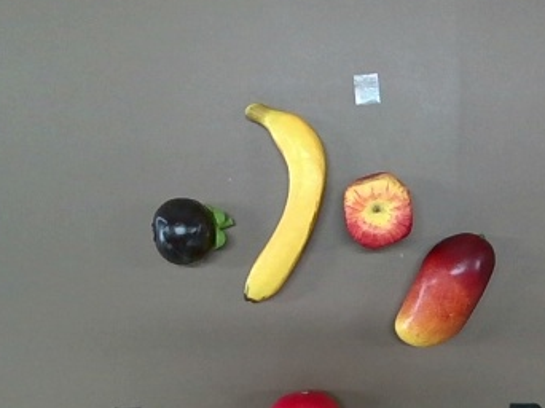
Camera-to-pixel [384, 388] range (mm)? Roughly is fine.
610
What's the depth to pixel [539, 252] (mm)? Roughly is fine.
581
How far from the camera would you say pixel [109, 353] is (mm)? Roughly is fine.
650
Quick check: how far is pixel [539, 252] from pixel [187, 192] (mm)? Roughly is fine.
355
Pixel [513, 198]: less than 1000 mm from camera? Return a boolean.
true
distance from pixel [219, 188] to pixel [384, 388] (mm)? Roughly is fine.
258
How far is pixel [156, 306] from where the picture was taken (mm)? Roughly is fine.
641
